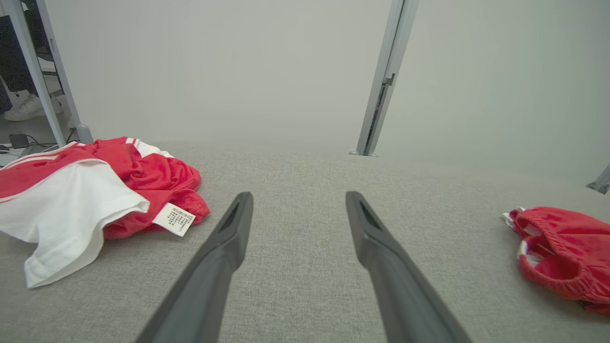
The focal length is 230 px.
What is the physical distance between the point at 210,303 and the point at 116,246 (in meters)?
0.228

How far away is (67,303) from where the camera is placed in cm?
17.3

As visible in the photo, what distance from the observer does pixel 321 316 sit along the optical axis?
184mm

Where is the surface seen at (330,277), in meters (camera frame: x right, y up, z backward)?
(0.025, -0.101, -0.213)

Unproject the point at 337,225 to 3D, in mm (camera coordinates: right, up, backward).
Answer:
(40, -70, -270)

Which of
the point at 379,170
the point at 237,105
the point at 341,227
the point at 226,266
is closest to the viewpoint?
the point at 226,266

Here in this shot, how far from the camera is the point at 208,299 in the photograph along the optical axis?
0.060m

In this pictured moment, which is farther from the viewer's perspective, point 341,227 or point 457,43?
point 457,43

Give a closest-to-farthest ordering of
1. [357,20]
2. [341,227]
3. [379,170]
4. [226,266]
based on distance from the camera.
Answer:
[226,266] < [341,227] < [379,170] < [357,20]

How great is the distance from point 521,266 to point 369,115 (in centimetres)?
60.3

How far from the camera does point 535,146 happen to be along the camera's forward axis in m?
0.816

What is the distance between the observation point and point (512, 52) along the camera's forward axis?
0.667 m

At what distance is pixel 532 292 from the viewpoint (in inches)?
8.51

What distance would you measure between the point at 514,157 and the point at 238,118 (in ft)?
3.272

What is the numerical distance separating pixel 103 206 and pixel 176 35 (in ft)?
2.089

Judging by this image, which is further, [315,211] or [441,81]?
[441,81]

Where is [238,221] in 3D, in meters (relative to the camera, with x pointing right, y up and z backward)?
(-0.022, -0.020, -0.084)

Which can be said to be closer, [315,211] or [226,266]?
[226,266]

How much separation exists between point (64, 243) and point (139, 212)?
0.190ft

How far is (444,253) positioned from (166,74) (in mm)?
813

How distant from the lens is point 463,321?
18.9cm

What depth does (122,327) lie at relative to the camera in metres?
0.163

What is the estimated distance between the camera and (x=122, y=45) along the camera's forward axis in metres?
0.665
